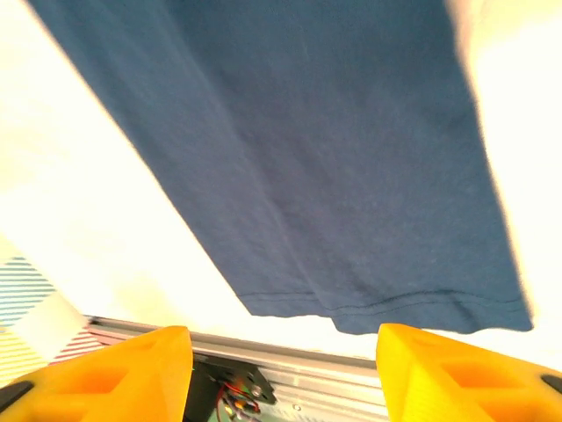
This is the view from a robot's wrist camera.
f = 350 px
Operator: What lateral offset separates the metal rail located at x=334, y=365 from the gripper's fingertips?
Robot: right by 4.9 cm
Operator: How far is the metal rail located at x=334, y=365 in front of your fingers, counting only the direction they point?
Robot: 14.9 cm
